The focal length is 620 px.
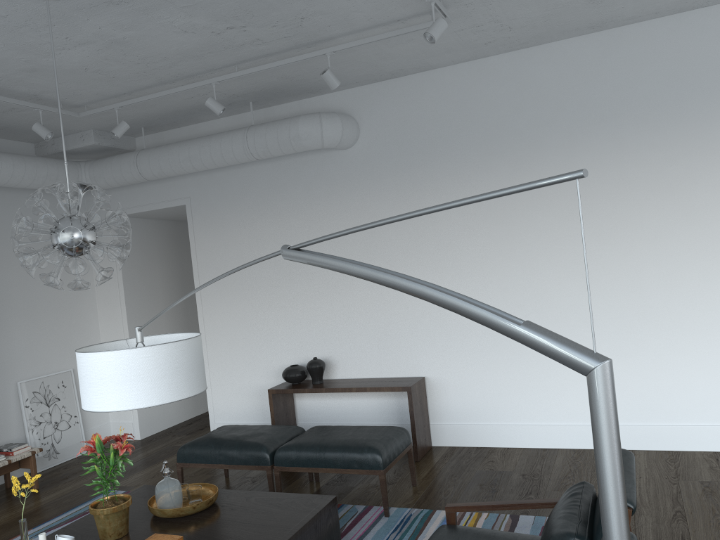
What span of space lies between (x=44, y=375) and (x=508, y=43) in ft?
17.3

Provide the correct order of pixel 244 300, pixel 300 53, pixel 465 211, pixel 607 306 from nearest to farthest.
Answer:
1. pixel 300 53
2. pixel 607 306
3. pixel 465 211
4. pixel 244 300

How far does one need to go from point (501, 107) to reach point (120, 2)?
9.76ft

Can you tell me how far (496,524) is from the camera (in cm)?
375

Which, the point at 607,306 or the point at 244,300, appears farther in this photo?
the point at 244,300

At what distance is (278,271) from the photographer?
19.6 feet

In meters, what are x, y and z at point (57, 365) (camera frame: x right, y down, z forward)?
(-3.09, 0.98, 6.37)

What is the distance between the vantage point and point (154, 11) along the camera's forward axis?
11.7 ft

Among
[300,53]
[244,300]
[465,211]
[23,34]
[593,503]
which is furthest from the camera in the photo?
[244,300]

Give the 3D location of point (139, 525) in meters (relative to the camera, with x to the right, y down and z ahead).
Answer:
(-1.17, 1.35, 3.30)

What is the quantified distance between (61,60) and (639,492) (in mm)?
4746

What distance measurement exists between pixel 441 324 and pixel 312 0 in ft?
9.35

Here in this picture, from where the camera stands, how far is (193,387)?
2.18 m

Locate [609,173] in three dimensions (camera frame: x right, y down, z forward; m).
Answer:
(1.92, -0.74, 4.78)

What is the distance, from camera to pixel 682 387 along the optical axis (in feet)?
15.3

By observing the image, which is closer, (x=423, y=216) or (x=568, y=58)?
(x=568, y=58)

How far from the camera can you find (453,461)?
499 cm

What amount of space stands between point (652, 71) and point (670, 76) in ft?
0.42

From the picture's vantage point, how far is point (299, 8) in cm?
376

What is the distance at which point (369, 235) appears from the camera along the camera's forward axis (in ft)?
18.3

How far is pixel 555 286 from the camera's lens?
499cm

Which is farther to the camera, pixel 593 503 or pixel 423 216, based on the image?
pixel 423 216

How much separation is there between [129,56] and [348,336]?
9.62ft
